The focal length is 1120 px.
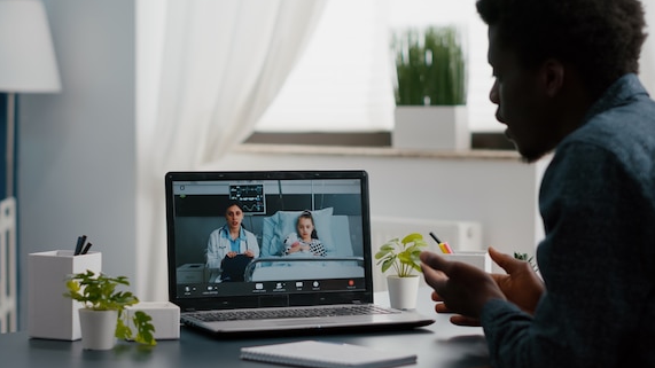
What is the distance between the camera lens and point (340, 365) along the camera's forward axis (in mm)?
1596

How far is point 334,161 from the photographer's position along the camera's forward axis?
4055 mm

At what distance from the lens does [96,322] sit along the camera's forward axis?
68.5 inches

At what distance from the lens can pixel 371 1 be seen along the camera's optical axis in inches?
160

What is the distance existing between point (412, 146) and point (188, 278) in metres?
1.85

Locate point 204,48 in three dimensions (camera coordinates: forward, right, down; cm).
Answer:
(392, -43, -48)

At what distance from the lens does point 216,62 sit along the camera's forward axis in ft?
12.9

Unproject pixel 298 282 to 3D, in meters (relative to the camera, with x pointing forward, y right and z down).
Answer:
(2.08, -0.05, 0.18)

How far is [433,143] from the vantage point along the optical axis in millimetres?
3719

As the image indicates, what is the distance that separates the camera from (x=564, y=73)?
153 cm

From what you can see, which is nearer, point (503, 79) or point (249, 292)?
point (503, 79)

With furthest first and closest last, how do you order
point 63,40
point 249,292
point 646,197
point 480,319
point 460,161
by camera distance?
point 63,40
point 460,161
point 249,292
point 480,319
point 646,197

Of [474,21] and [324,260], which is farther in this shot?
[474,21]

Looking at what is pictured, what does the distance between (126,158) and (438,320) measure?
2281mm

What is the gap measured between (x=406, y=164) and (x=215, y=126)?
70 centimetres

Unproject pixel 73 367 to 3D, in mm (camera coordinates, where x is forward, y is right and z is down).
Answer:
(1626, -369, 267)

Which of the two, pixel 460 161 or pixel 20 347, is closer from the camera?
pixel 20 347

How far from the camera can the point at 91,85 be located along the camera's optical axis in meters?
4.24

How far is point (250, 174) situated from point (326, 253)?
8.1 inches

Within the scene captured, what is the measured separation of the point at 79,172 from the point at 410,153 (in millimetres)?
1354

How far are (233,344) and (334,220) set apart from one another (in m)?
0.41

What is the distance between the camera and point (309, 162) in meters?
4.13

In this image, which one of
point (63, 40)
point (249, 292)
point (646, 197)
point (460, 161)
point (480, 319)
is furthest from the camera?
point (63, 40)
